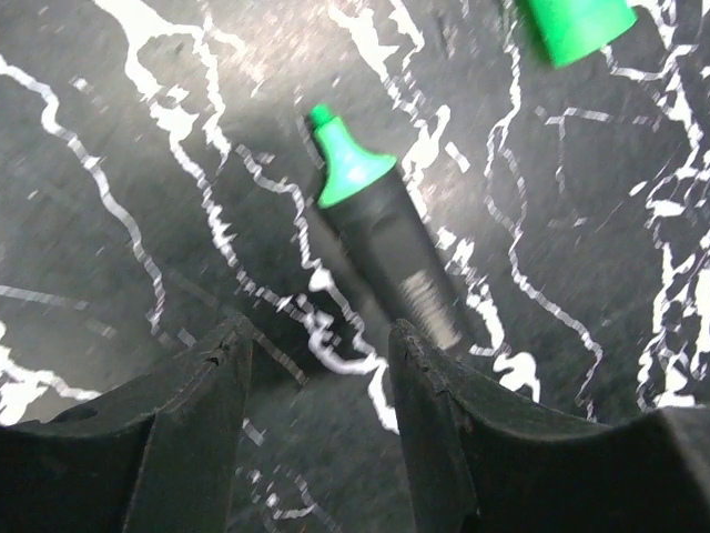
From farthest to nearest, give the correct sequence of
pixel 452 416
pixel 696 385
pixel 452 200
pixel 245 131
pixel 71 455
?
pixel 696 385, pixel 452 200, pixel 245 131, pixel 452 416, pixel 71 455

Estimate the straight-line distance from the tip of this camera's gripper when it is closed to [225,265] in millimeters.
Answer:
39

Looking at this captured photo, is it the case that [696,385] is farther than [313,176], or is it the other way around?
[696,385]

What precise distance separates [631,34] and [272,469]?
20.4cm

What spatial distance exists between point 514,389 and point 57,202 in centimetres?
18.1

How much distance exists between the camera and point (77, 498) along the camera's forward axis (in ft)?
0.165

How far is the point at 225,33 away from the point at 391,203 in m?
0.072

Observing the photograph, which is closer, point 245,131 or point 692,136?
point 245,131

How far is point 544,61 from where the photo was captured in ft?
0.544

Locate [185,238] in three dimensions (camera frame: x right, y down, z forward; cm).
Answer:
(-5.6, -0.9, 15.5)

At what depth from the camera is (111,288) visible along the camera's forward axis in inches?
6.04

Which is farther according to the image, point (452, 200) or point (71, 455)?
point (452, 200)

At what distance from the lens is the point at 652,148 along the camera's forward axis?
18.4cm

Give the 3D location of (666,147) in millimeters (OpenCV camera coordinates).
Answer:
(116, -44, 185)

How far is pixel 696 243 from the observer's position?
0.654 feet

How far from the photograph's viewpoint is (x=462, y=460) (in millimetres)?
70

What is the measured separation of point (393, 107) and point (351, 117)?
1.4cm

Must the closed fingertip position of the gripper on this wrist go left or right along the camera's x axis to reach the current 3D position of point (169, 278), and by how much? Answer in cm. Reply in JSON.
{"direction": "left", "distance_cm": 5.0}

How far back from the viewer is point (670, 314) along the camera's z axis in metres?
0.206

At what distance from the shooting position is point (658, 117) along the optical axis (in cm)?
18.1

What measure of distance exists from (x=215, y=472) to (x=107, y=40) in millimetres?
123

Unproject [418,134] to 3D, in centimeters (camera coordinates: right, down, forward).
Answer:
(2.1, -4.4, 16.3)

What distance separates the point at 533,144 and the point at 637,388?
0.392 feet

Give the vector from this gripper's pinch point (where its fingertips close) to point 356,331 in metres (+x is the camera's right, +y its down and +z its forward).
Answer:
(0.012, 0.005, 0.028)

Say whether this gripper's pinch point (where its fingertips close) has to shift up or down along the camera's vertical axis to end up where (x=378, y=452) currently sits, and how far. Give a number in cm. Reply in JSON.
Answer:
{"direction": "down", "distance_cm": 5.6}

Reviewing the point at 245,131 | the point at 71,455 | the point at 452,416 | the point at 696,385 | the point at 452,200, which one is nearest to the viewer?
the point at 71,455

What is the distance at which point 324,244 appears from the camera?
16.6 centimetres
